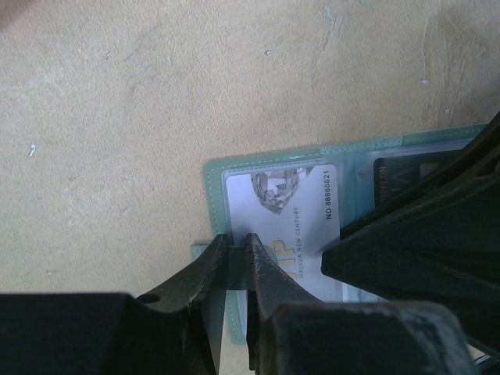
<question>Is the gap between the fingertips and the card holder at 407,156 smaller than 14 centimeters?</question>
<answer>Yes.</answer>
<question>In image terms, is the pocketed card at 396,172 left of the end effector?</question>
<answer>No.</answer>
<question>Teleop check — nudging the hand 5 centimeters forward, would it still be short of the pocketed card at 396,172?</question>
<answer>No.</answer>
